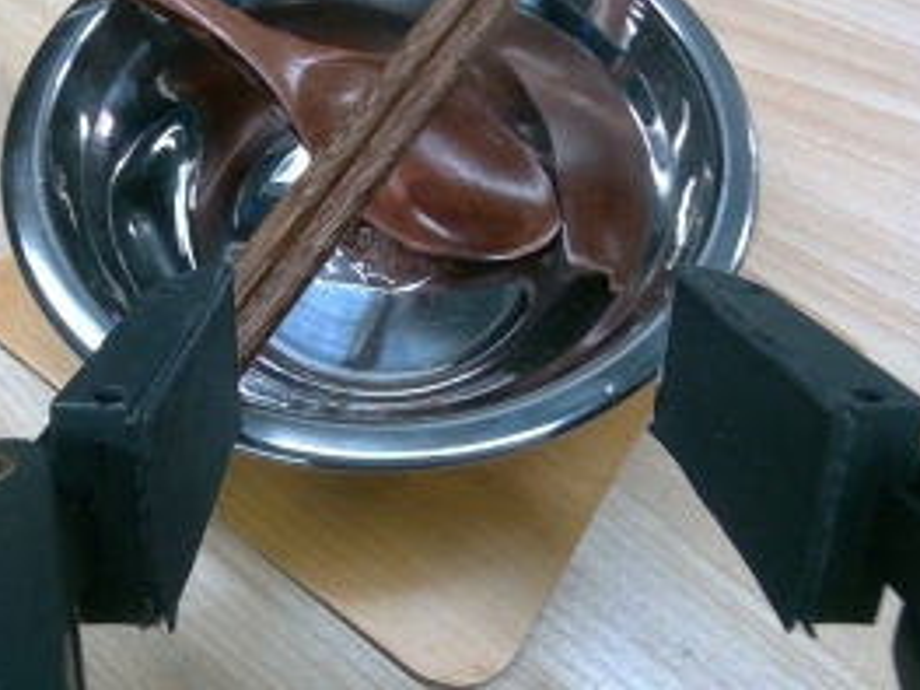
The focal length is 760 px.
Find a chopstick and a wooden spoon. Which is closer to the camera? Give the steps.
Chopstick: pixel (288, 250), depth ≈ 13.5 cm
Wooden spoon: pixel (463, 204), depth ≈ 16.7 cm
Comparison: 13.5 < 16.7
Closer: chopstick
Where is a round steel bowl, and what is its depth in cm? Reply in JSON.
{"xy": [435, 362], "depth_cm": 16.1}
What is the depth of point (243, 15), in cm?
15.8
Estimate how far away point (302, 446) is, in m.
0.109
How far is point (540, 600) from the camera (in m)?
0.140
